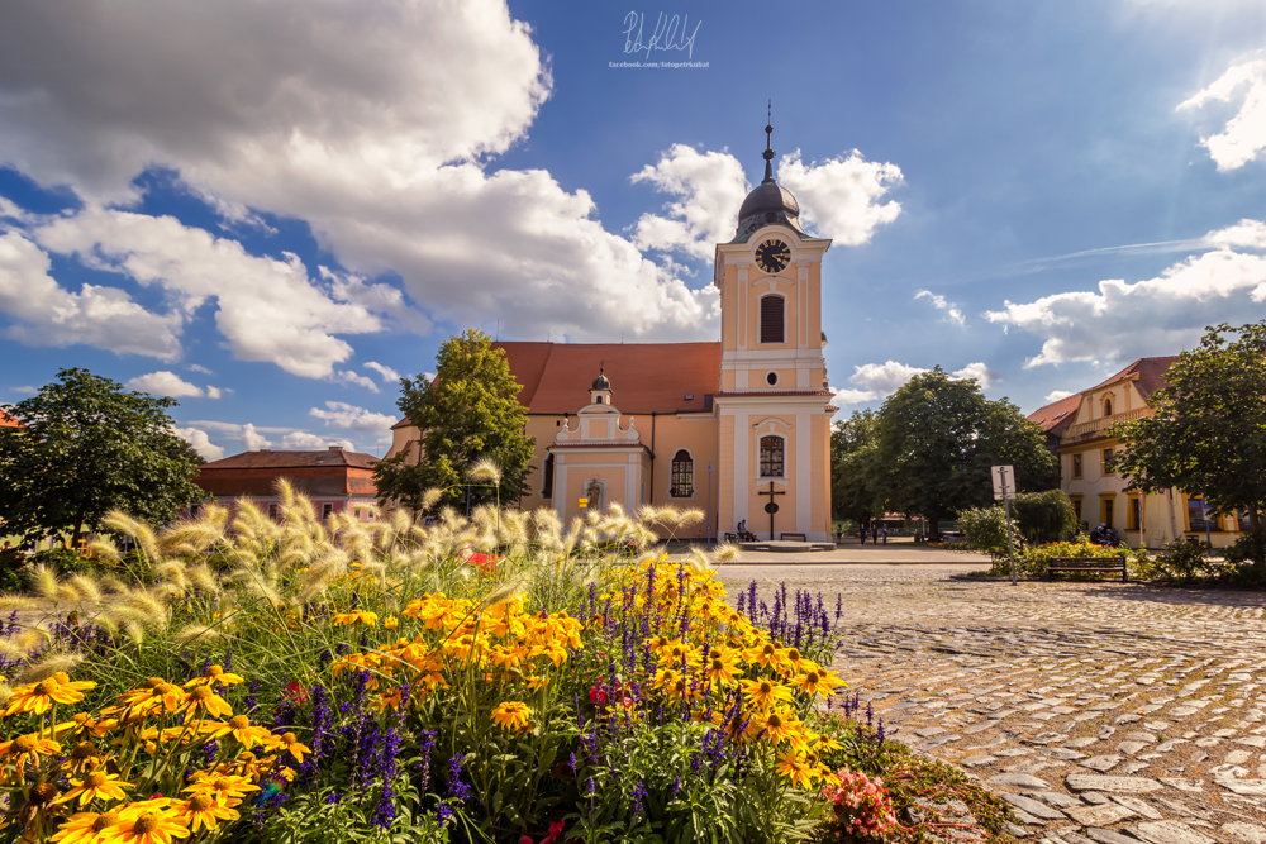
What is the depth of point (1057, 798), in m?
3.125
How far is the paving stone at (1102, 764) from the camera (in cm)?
354.6
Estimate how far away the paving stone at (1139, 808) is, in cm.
303.5
